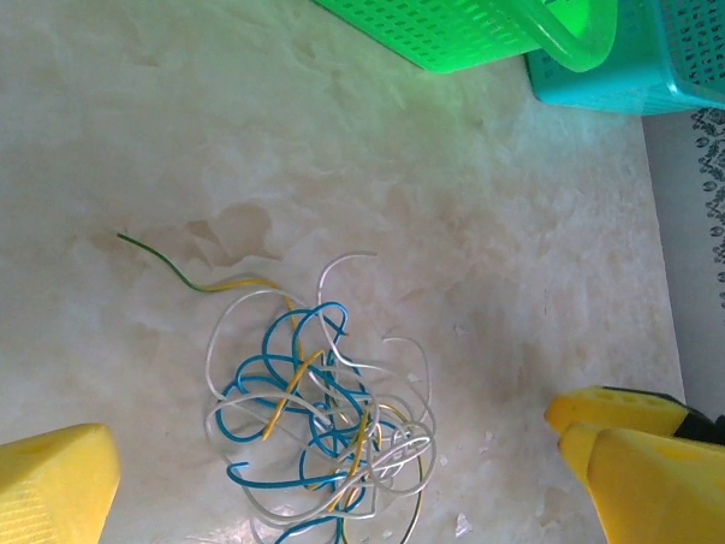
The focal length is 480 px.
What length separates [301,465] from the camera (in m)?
0.209

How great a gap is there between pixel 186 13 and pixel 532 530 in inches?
14.57

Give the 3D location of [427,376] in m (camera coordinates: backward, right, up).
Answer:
(-0.275, 0.037, -0.060)

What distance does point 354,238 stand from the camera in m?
0.249

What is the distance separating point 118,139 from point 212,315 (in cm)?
7.6

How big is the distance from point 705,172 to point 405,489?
62.3cm

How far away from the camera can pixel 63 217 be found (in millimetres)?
159

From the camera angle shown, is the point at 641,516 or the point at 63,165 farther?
the point at 63,165

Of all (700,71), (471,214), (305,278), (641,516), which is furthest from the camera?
(700,71)

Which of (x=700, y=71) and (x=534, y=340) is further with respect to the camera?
(x=700, y=71)

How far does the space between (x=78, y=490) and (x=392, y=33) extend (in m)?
0.257

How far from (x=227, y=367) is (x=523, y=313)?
239mm

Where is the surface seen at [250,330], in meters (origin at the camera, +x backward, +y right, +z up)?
(-0.202, -0.048, -0.025)

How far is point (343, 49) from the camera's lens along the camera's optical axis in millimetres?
261

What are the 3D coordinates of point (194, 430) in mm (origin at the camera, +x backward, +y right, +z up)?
(-180, -65, -61)

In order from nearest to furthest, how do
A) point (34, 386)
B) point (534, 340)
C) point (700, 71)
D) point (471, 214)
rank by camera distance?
point (34, 386) → point (471, 214) → point (534, 340) → point (700, 71)

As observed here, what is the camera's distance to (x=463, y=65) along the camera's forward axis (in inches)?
11.36

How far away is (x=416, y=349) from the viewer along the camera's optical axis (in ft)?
0.888

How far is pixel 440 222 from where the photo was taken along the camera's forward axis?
30.1cm

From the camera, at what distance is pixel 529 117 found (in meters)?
0.402

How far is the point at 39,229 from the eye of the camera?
0.504 ft

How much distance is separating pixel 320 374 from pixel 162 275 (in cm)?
8.4

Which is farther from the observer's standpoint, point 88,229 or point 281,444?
point 281,444
